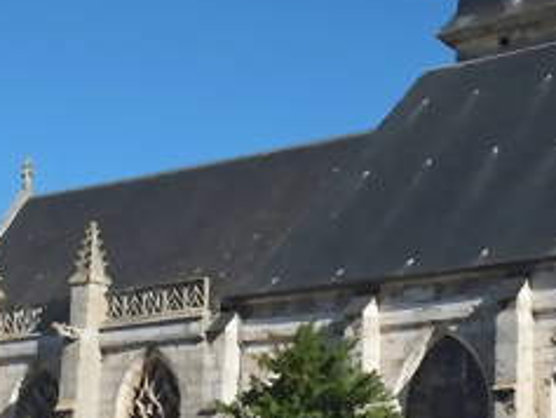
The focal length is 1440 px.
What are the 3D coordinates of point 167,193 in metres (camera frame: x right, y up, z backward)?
(-3.02, 0.42, -39.72)

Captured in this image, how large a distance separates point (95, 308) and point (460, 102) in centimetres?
1001

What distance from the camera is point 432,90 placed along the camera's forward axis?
35906 mm

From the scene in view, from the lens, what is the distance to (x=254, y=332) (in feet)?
103

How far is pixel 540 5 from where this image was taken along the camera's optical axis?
39.3 meters

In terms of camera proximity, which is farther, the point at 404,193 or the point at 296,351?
the point at 404,193

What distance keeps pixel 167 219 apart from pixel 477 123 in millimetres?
9277

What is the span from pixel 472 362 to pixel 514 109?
24.3ft

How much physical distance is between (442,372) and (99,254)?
1018cm

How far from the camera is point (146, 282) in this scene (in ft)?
117

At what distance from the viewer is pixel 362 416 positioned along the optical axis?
26.7 m

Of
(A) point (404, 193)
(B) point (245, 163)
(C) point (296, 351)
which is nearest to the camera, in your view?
(C) point (296, 351)

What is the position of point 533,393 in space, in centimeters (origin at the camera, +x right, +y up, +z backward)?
(473, -340, -2669)

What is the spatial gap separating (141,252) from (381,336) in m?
9.89

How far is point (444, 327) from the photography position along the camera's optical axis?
28.5 meters

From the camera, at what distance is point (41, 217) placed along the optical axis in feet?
142

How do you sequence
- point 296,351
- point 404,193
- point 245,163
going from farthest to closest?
point 245,163, point 404,193, point 296,351

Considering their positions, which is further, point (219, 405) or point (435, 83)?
point (435, 83)

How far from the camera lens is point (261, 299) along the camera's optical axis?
1239 inches

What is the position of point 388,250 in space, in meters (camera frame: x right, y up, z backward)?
(2.32, -0.86, -30.31)

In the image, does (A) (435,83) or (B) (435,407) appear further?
(A) (435,83)

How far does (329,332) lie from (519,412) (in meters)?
5.20

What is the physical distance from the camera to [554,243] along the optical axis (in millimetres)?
27414
